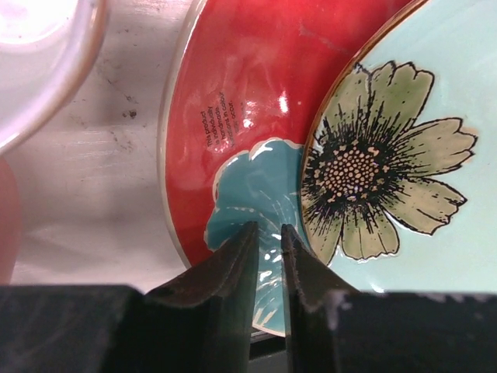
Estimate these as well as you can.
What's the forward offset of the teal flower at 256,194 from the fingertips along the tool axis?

0.3 inches

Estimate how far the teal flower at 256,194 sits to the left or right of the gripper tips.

0.2 inches left

